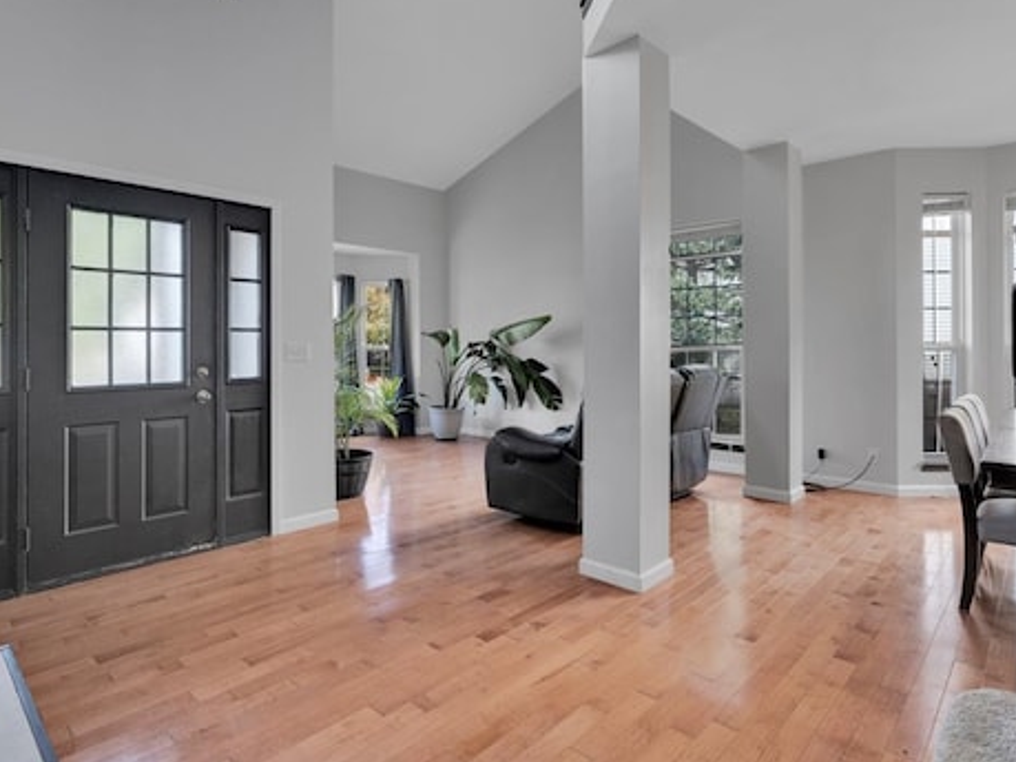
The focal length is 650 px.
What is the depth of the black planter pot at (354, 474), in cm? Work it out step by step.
Edges: (353, 448), (353, 498)
Physical size ≈ 38.7 cm
Apparent size = 498 − 448 = 50 px
Depth = focal length × physical size / apparent size = 650 × 38.7 / 50 = 503.1 cm
